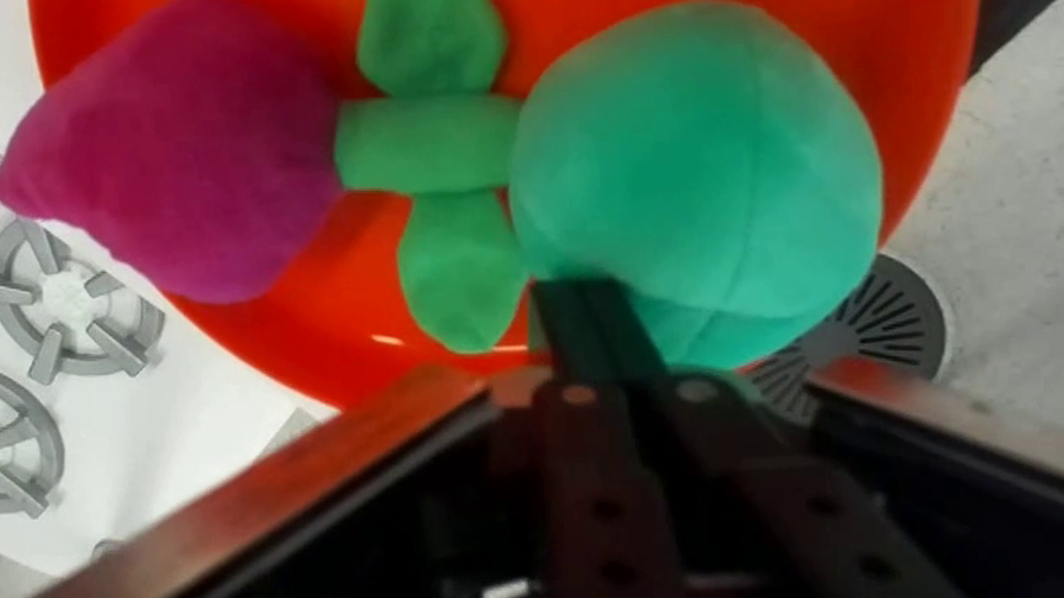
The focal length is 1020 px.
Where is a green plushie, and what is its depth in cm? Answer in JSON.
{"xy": [695, 177], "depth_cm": 15.7}
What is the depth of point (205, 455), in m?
0.758
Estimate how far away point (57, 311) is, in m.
0.723
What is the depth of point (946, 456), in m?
0.112
